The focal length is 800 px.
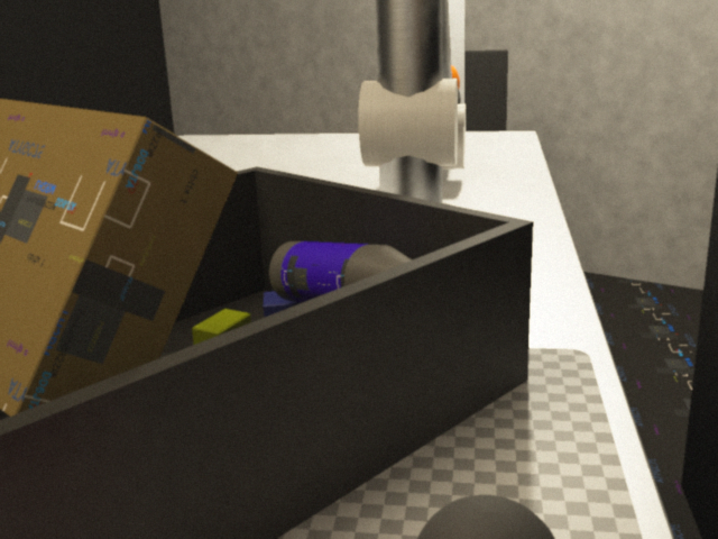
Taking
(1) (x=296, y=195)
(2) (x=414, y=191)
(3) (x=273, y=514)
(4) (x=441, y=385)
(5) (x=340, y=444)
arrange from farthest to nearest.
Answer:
(2) (x=414, y=191)
(1) (x=296, y=195)
(4) (x=441, y=385)
(5) (x=340, y=444)
(3) (x=273, y=514)

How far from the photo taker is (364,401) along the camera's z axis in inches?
17.77

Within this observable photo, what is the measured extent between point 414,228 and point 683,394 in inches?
69.32

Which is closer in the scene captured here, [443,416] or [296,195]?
[443,416]

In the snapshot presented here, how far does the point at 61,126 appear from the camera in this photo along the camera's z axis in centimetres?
43.0

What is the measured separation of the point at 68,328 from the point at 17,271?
5.8cm

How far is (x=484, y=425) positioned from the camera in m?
0.524

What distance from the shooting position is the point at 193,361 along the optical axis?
0.359 m

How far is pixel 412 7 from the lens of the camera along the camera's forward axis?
0.795m

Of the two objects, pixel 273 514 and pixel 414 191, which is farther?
pixel 414 191

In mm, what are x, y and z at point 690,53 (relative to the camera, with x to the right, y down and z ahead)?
(1081, -704, 2602)

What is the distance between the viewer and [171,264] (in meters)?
0.404

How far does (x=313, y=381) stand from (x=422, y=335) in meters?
0.088

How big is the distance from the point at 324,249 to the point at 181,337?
15.9 cm

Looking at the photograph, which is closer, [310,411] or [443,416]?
[310,411]

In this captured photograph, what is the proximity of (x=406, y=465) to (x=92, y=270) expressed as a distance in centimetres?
22.3

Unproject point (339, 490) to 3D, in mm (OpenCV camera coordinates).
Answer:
(-11, 125, 452)

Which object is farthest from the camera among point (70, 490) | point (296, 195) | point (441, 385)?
point (296, 195)

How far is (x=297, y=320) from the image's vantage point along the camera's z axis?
40.1 centimetres

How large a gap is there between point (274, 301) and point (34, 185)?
26.0cm

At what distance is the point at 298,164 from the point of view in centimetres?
132.1

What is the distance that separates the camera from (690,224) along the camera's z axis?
276.6 centimetres

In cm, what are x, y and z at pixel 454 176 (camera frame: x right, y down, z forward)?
(14.4, -13.9, 119.5)
